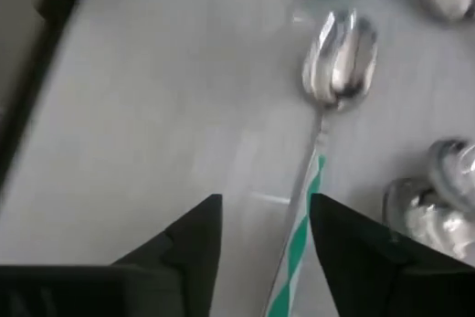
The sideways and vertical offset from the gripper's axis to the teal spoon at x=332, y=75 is 37 mm to the right and 40 mm up.
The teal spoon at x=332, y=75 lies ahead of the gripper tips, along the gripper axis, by 58 mm.
